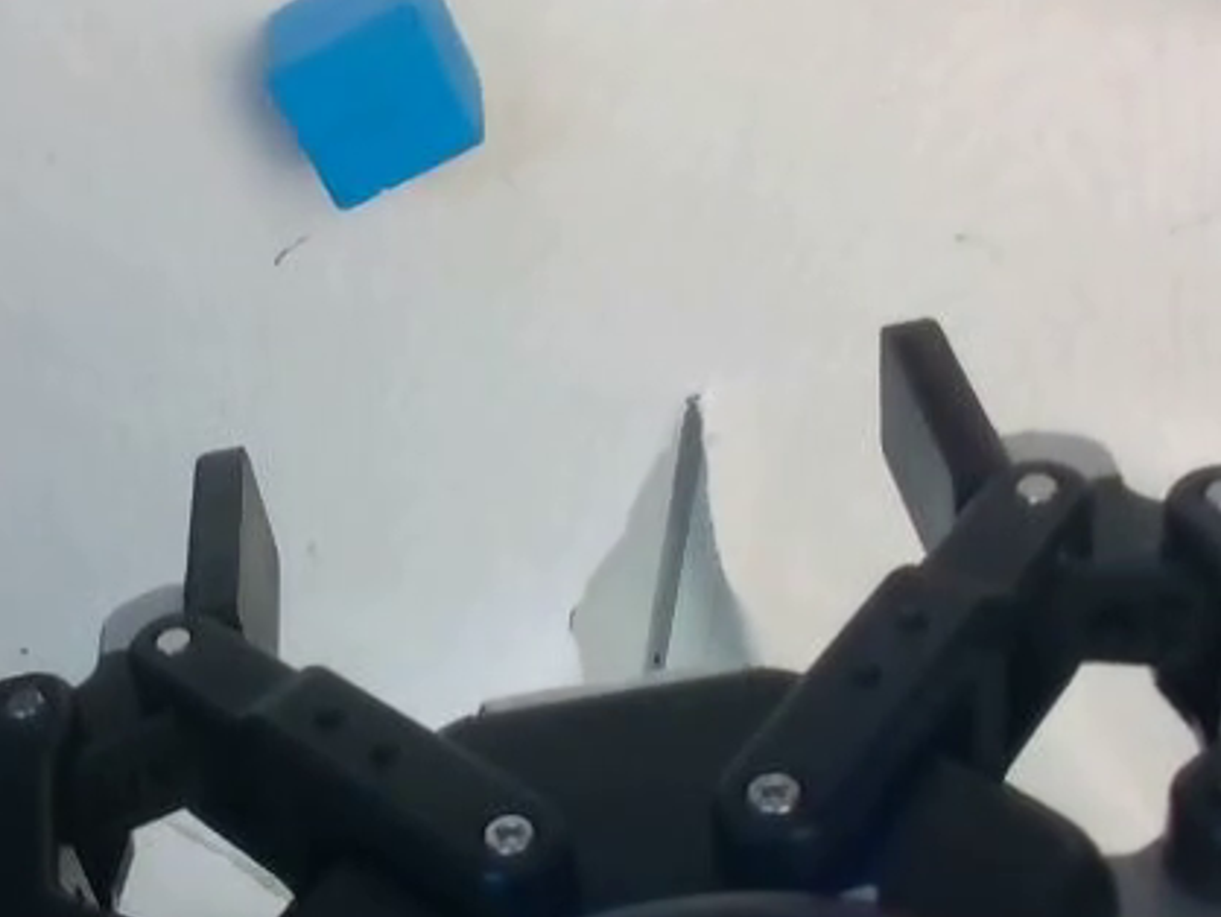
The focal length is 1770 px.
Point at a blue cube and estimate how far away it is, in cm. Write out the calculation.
Position in the image: (375, 83)
Edges: (290, 118), (457, 34)
Apparent span = √((457 - 290)² + (118 - 34)²) = 187 px
Real span ≈ 5.5 cm
Depth = focal length · real span / apparent span = 1770 · 5.5 / 187 = 52.1 cm
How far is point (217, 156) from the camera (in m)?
0.591
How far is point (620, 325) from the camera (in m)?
0.625
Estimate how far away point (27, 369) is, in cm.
64.7
